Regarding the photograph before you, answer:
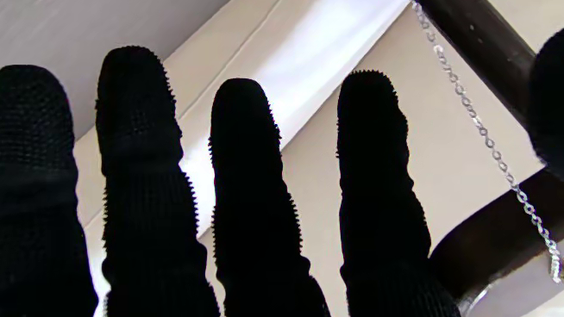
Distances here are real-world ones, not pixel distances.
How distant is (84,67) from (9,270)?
0.734 ft

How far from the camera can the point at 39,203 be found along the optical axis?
88mm

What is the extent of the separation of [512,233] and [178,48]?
302 mm

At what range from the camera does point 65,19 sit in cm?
21.7

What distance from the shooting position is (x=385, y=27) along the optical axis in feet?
1.124

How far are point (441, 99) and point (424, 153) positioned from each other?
4.0 cm

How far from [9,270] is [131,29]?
224 mm

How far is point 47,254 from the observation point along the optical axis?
87 mm

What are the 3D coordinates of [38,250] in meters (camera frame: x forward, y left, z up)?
(0.087, 0.045, -0.017)

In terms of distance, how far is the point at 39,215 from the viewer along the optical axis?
8.8cm

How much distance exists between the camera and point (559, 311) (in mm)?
331

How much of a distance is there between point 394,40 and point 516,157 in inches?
4.45

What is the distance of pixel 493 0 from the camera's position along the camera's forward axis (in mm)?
311

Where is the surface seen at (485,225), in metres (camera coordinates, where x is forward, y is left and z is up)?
(0.124, -0.050, -0.016)

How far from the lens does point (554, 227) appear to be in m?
0.119

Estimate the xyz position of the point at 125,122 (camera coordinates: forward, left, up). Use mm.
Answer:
(93, 32, 7)

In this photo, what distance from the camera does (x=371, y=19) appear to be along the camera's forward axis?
0.340 metres
